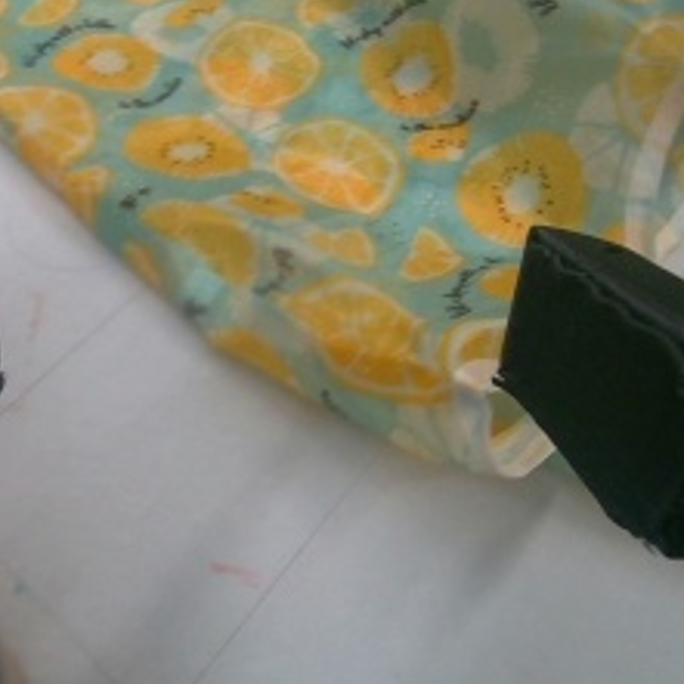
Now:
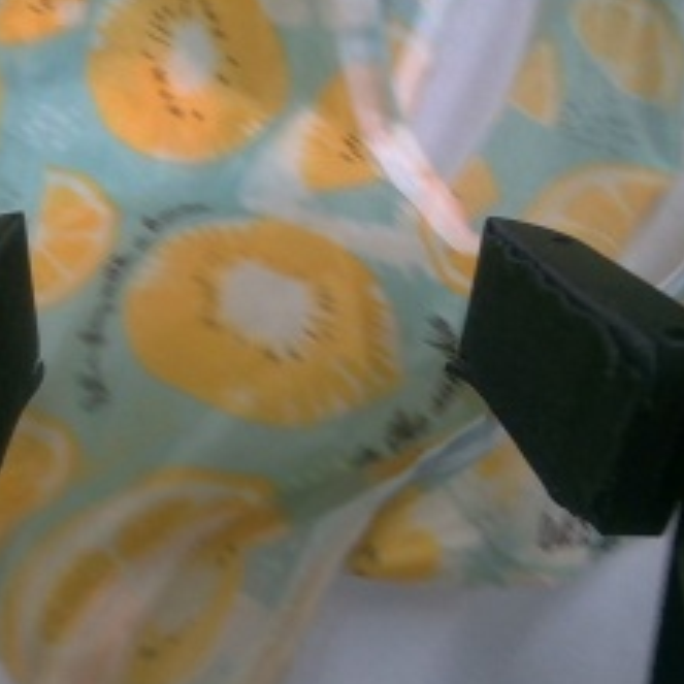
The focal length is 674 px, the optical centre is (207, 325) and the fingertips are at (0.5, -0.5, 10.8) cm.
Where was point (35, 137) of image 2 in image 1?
[418, 206]
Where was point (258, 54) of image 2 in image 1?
[570, 201]
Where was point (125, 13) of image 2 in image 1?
[487, 163]
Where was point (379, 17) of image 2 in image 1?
[656, 197]
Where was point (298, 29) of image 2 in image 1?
[602, 191]
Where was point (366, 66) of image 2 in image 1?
[640, 221]
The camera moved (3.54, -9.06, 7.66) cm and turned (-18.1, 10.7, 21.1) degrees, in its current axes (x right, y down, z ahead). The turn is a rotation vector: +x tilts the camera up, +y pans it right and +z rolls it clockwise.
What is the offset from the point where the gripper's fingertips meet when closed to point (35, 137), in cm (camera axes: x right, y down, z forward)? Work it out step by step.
Match in image 1: (418, 206)
Lens distortion: small
With the camera's turn undone = (418, 206) rotated by (18.1, -10.7, -21.1) degrees = (203, -76)
Shift in y = -76 - 137 = -213 px
Pixels from centre = -76 - 325 = -401 px
Depth = (focal length · move down - pixels from centre · move ahead) / shift = (674 · (-9.06) - (-401) · 7.66) / (-213) = (-6106.44 - (-3071.66)) / (-213) = -3034.78 / (-213) = 14.2 cm
Right of the camera = (x - centre x) · depth / focal length = (35 - 207) · 14.2 / 674 = -3.6 cm
Down from the camera = (y - centre y) · depth / focal length = (137 - 325) · 14.2 / 674 = -4.0 cm
Offset = (right, down, depth) - fingertips = (-3.6, -4.0, 14.2) - (0.5, -0.5, 10.8) = (-4.1, -3.5, 3.4) cm
If I closed now, would that point be between the fingertips? no
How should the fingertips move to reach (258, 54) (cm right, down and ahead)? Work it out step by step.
Match in image 1: (570, 201)
Lens distortion: small
With the camera's turn undone = (570, 201) rotated by (18.1, -10.7, -21.1) degrees = (350, -132)
Shift in y = -132 - 54 = -186 px
Pixels from centre = -132 - 325 = -457 px
Depth = (focal length · move down - pixels from centre · move ahead) / shift = (674 · (-9.06) - (-457) · 7.66) / (-186) = (-6106.44 - (-3500.62)) / (-186) = -2605.82 / (-186) = 14.0 cm
Right of the camera = (x - centre x) · depth / focal length = (258 - 207) · 14.0 / 674 = 1.1 cm
Down from the camera = (y - centre y) · depth / focal length = (54 - 325) · 14.0 / 674 = -5.6 cm
Offset = (right, down, depth) - fingertips = (1.1, -5.6, 14.0) - (0.5, -0.5, 10.8) = (0.6, -5.1, 3.2) cm
If I closed now, would that point be between the fingertips? no
